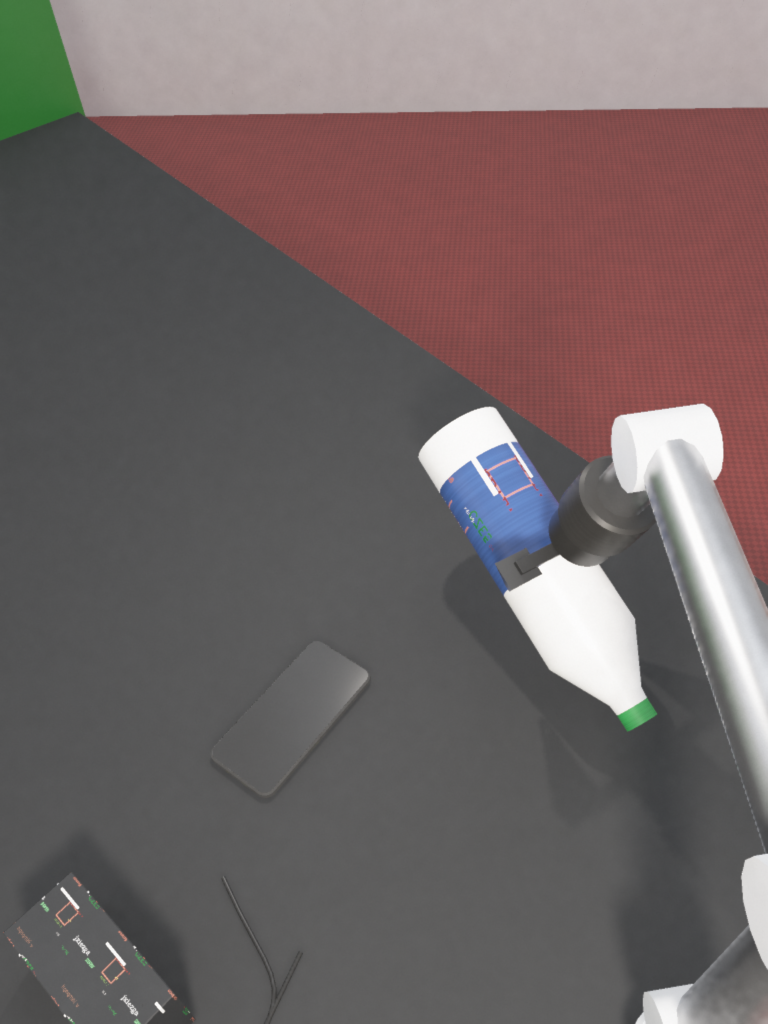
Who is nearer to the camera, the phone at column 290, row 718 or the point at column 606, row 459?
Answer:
The point at column 606, row 459
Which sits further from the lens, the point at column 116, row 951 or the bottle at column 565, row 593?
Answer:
The bottle at column 565, row 593
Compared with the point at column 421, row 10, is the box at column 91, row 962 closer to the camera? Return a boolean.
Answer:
True
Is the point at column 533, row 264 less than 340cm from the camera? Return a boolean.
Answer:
True
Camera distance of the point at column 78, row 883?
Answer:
About 70.2cm
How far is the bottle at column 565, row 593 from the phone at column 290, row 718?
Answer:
About 28.2cm
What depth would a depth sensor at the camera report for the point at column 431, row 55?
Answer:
About 320.6cm
